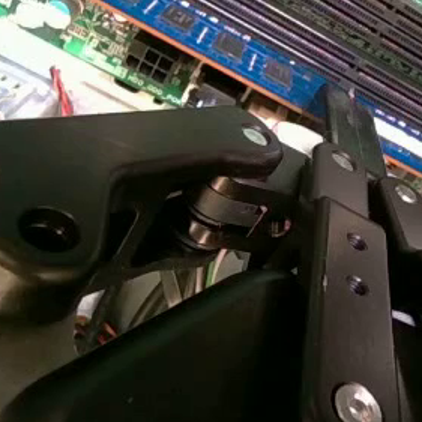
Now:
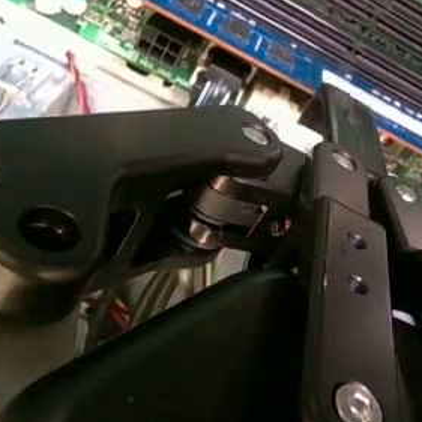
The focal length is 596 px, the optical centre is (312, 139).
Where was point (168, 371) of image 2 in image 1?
on the gripper
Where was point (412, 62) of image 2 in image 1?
[418, 79]
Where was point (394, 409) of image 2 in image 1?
on the gripper
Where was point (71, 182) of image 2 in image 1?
on the gripper
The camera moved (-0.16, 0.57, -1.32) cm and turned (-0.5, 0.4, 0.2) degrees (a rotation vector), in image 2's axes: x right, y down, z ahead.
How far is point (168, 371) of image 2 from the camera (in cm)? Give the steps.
Match in image 1: it moves with the camera, so can't triangulate
Depth by eye ≈ 6.5 cm
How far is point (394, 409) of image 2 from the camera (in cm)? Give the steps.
Match in image 1: it moves with the camera, so can't triangulate
Depth by eye ≈ 6.6 cm
